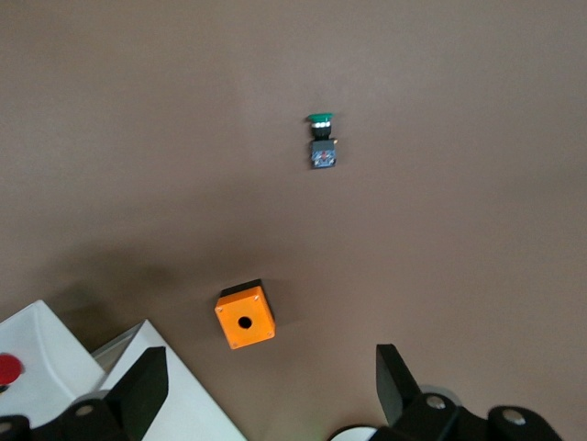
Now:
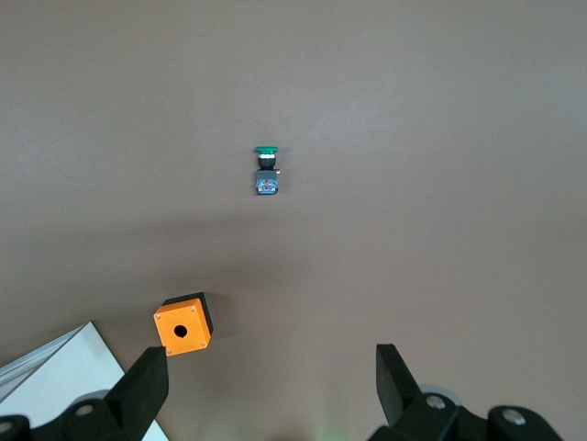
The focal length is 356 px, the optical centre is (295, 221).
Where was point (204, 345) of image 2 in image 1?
[271, 335]
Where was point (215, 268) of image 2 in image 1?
[273, 253]
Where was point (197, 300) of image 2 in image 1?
[258, 289]
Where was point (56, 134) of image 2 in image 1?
[88, 123]
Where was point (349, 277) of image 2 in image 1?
[417, 250]
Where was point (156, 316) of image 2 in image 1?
[218, 309]
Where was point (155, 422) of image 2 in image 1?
[223, 413]
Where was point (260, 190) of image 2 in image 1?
[317, 163]
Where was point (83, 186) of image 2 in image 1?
[123, 178]
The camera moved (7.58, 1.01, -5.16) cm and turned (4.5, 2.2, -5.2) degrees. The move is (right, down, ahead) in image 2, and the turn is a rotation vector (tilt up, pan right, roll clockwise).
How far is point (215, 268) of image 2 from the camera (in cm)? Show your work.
Match in image 1: (273, 253)
Lens distortion: small
Without the rotation = (273, 253) rotated by (-4.5, -2.2, 5.2) degrees = (255, 279)
Parallax in x = 255 − 215 = 40 px
Pixels from centre = 255 − 295 = -40 px
Depth = (focal length × move right − pixels from centre × move ahead) ÷ parallax = (356 × 7.58 − (-40) × (-5.16)) ÷ 40 = (2698.48 − 206.4) ÷ 40 = 2492.08 ÷ 40 = 62.3 cm
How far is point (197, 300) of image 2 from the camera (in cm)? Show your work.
Match in image 1: (258, 289)
Lens distortion: small
Without the rotation = (258, 289) rotated by (-4.5, -2.2, 5.2) degrees = (236, 314)
Parallax in x = 236 − 197 = 39 px
Pixels from centre = 236 − 295 = -59 px
Depth = (focal length × move right − pixels from centre × move ahead) ÷ parallax = (356 × 7.58 − (-59) × (-5.16)) ÷ 39 = (2698.48 − 304.44) ÷ 39 = 2394.04 ÷ 39 = 61.4 cm
